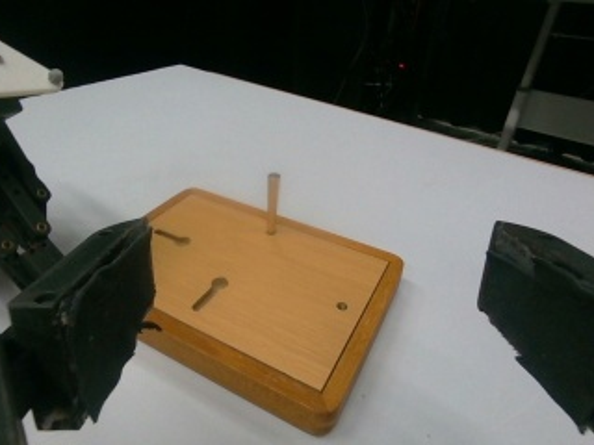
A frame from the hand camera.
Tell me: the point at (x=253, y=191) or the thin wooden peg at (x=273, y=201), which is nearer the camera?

The thin wooden peg at (x=273, y=201)

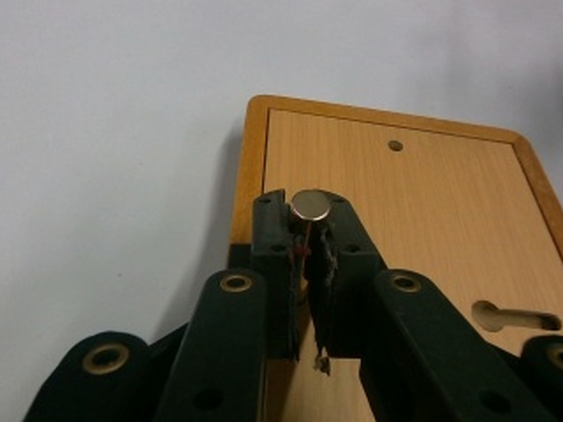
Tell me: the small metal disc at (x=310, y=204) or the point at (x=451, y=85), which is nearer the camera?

The small metal disc at (x=310, y=204)

